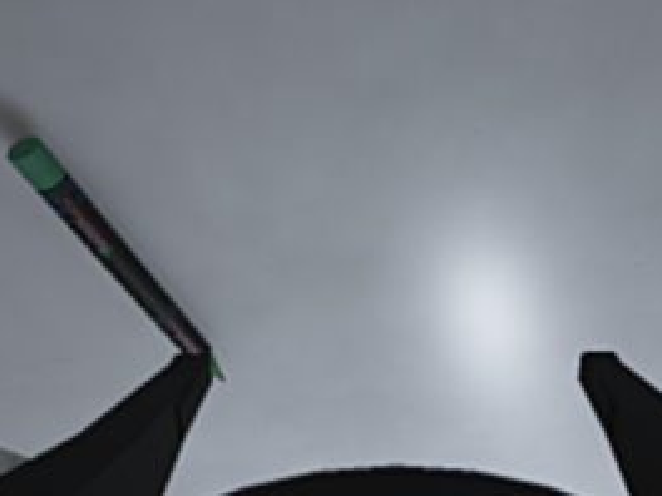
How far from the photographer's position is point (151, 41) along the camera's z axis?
0.641 ft

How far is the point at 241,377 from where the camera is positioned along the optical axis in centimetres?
32.0

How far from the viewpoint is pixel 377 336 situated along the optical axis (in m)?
0.301

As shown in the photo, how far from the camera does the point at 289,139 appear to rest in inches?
8.67

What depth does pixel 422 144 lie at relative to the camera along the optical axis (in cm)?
22.2

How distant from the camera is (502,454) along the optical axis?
39.4cm

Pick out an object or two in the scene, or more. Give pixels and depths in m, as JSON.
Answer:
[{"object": "marker", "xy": [106, 244], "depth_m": 0.239}]

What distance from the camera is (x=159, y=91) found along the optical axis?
207 mm
